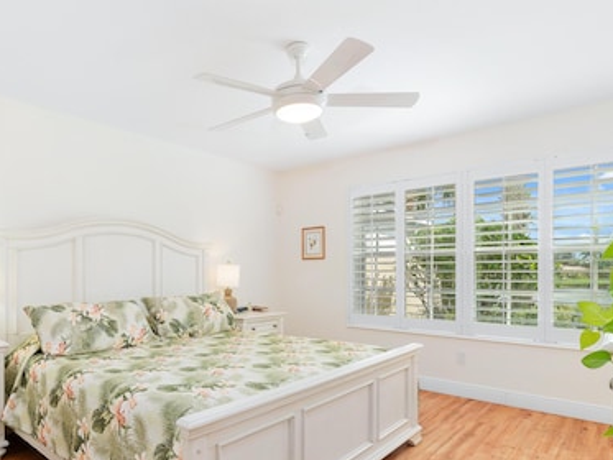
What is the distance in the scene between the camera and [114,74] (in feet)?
9.14

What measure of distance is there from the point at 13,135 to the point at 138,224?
119 centimetres

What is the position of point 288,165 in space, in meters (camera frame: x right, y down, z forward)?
(-0.27, -0.75, 5.32)

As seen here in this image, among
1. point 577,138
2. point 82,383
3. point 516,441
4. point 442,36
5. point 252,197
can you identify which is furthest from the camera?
point 252,197

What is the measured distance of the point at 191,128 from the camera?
12.7 ft

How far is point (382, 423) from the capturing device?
2.69 metres

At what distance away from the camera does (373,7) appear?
2332 mm

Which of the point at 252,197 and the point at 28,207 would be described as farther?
the point at 252,197

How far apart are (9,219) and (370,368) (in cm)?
274

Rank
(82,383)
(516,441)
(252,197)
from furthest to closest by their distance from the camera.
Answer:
(252,197) → (516,441) → (82,383)

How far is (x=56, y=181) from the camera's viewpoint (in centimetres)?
326

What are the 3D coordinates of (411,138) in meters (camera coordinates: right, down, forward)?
(0.94, -0.84, 4.53)

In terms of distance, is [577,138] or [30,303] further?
[577,138]

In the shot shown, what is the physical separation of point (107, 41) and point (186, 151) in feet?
6.64

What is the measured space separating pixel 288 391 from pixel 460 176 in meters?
3.16

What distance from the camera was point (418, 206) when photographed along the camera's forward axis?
15.3ft

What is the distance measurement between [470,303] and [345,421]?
239cm

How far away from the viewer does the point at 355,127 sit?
13.4 feet

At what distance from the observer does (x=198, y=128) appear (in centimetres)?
388

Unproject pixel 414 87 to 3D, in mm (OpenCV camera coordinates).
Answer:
(701, -961, 3313)

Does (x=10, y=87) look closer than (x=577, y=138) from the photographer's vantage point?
Yes

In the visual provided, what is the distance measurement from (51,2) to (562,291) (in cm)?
413

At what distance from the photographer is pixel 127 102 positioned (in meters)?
3.22
